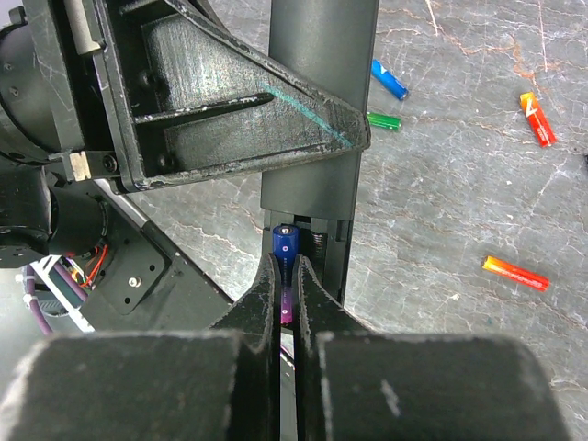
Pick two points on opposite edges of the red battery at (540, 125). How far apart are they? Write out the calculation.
Actual size ≈ 4.5 cm
Opposite edges: (523, 92), (550, 145)
Apparent size = √((550 − 523)² + (145 − 92)²) = 59 px
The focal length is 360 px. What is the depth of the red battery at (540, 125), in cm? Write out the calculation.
Depth = focal length × actual size ÷ apparent size = 360 × 4.5 ÷ 59 = 27.5 cm
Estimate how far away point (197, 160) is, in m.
0.137
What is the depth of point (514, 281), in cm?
26.4
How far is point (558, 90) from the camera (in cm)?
27.2
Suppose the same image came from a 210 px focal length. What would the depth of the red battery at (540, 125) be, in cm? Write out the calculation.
Depth = focal length × actual size ÷ apparent size = 210 × 4.5 ÷ 59 = 16.0 cm
